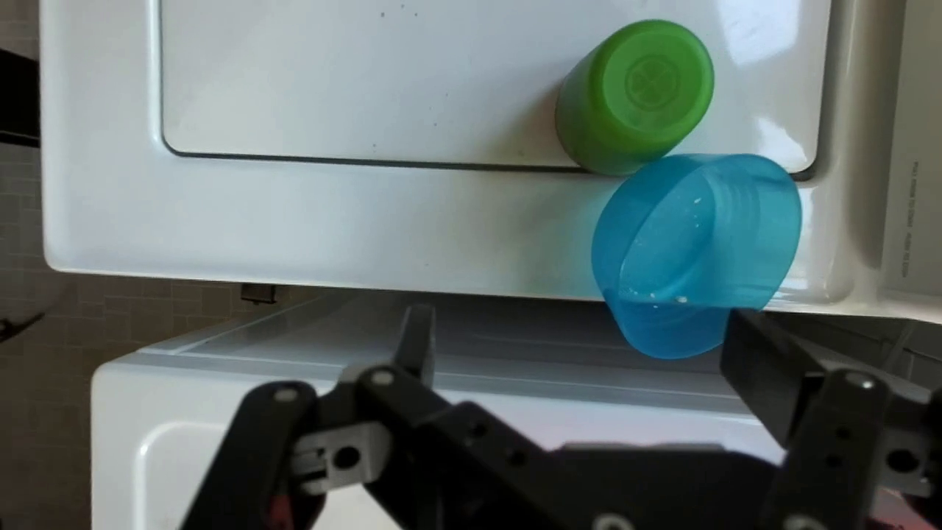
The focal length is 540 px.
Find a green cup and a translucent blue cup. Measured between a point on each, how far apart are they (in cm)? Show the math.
Green cup: at (636, 93), depth ~ 24.3 cm
Translucent blue cup: at (698, 229), depth ~ 33.4 cm
Offset in the image plane ~ 8.5 cm
Depth offset = 33.4 - 24.3 = 9.1 cm
Total distance = sqrt(offset in the image plane**2 + depth offset**2) = sqrt(8.5**2 + 9.1**2) = 12.5 cm
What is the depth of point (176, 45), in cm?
36.5
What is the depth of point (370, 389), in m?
0.111
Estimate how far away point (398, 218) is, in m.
0.360
